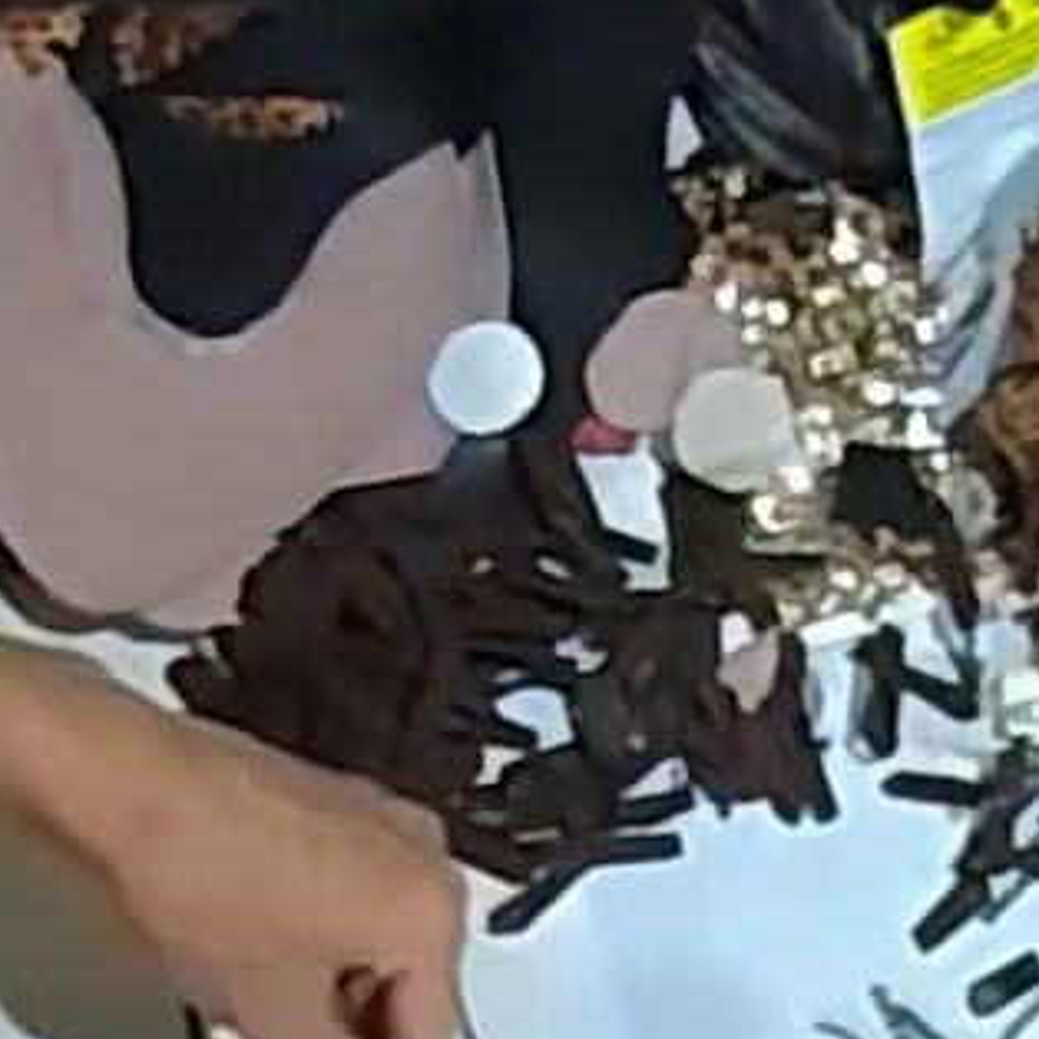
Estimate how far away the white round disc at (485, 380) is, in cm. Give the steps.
Opposite edges: (424, 380), (546, 380)
True size ≈ 3.8 cm
Apparent size = 546 − 424 = 122 px
Focal length ≈ 2260 px
Distance from the camera = focal length × true size / apparent size = 2260 × 3.8 / 122 = 70.4 cm
